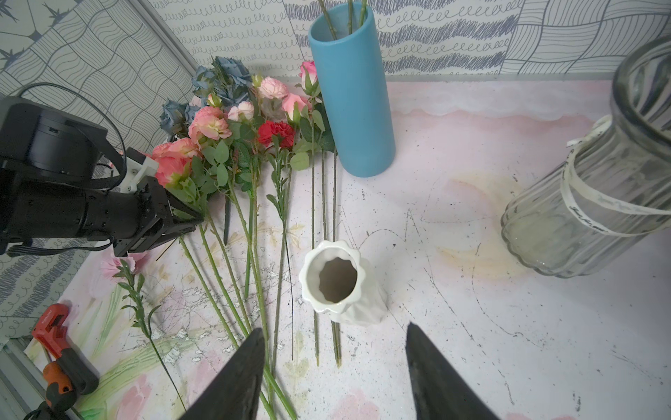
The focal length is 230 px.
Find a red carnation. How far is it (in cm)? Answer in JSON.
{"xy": [280, 128], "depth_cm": 43.9}
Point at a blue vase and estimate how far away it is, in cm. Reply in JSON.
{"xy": [348, 58], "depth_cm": 24.5}
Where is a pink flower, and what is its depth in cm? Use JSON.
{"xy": [271, 89], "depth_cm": 46.8}
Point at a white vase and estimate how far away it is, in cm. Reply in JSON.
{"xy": [327, 274], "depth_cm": 19.7}
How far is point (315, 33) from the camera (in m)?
0.261
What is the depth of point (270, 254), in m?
0.401
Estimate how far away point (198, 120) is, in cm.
44.7
